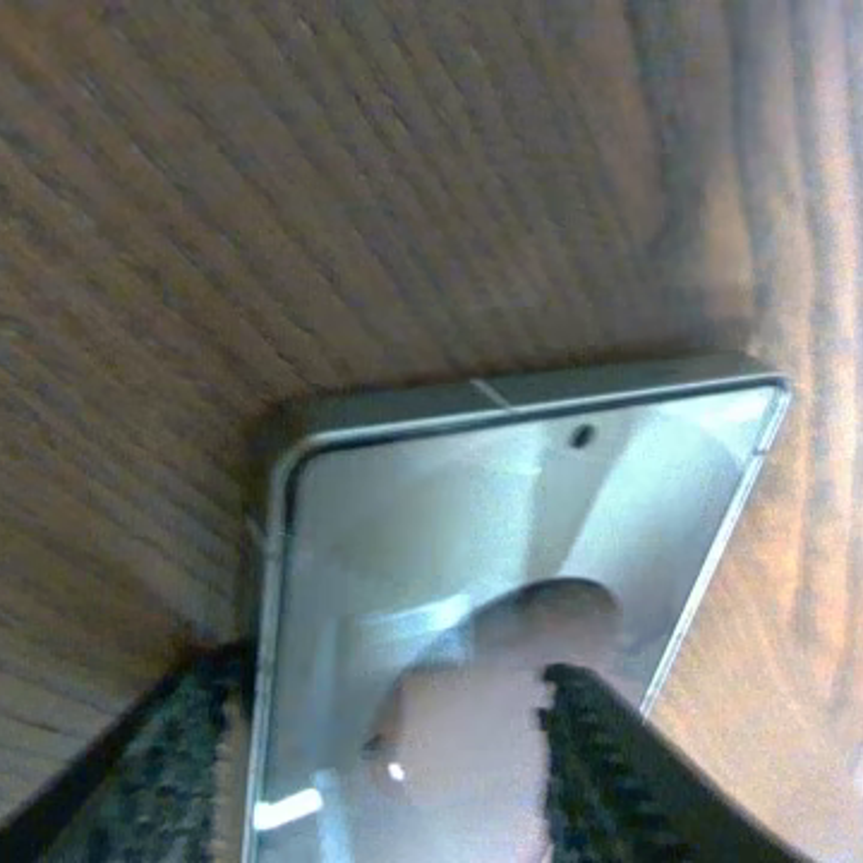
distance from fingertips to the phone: 27 millimetres
